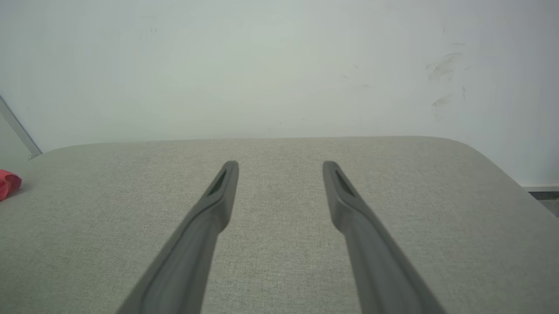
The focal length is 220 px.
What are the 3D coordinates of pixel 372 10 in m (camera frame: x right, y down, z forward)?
(0.215, -0.329, 0.475)

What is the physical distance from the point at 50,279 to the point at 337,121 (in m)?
0.642

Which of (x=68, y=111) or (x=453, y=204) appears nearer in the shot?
(x=453, y=204)

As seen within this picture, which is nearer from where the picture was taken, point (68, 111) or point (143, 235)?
point (143, 235)

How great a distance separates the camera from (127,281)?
9.06 inches

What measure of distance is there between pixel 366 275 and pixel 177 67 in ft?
2.204

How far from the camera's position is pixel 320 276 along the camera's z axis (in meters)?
0.221

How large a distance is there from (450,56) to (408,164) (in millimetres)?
346

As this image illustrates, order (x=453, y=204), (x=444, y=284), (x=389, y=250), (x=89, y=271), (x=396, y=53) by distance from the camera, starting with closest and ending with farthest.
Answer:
1. (x=389, y=250)
2. (x=444, y=284)
3. (x=89, y=271)
4. (x=453, y=204)
5. (x=396, y=53)

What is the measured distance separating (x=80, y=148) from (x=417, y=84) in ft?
3.036

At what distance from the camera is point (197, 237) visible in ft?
0.226

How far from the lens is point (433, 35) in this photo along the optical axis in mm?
485

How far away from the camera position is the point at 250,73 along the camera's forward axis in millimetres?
577

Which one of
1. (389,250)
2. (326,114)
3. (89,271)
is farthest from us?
(326,114)

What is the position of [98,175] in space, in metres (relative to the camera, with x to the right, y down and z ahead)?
(-0.355, 0.041, 0.410)

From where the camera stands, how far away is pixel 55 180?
16.14 inches

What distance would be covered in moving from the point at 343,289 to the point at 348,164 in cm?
21.4

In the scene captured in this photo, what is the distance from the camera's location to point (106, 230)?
0.290m

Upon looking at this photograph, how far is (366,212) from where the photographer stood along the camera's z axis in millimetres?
75

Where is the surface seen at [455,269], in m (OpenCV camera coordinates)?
(0.189, 0.123, 0.216)

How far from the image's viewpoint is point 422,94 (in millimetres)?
556

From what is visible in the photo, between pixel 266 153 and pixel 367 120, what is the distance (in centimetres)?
34.8

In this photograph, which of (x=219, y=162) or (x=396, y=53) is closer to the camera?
(x=219, y=162)
